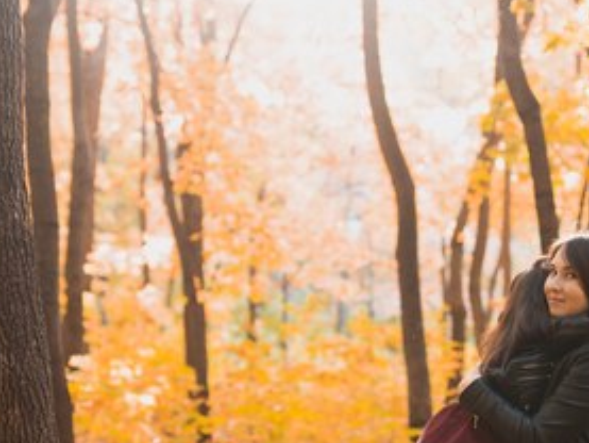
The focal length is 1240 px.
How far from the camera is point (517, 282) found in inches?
192

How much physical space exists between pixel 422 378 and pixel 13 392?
29.8ft

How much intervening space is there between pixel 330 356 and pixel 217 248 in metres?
2.58

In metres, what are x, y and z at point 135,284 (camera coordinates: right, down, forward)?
(-3.09, 1.24, 24.52)

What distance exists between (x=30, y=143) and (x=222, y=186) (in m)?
7.78

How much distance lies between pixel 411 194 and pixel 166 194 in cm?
512

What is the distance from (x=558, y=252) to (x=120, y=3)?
15973mm

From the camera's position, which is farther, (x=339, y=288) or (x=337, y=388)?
(x=339, y=288)

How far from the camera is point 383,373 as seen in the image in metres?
18.5

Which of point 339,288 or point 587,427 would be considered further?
point 339,288

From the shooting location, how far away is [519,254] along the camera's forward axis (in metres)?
53.5

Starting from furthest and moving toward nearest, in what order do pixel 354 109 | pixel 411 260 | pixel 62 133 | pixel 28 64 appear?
1. pixel 354 109
2. pixel 62 133
3. pixel 411 260
4. pixel 28 64

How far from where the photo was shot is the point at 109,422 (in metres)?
13.9

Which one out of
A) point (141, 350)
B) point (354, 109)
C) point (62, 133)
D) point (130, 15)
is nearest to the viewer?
point (141, 350)

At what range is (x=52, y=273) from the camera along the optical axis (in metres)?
10.6

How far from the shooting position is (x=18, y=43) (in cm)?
493

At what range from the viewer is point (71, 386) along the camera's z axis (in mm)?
11989

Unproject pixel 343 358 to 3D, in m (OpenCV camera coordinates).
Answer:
(0.72, 2.03, 18.28)

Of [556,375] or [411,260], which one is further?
[411,260]

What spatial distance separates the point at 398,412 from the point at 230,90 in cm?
516

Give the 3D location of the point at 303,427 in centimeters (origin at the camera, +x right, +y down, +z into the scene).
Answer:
(11, 265, 1590)

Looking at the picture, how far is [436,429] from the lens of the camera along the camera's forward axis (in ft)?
15.5

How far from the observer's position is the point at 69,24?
14.0 metres
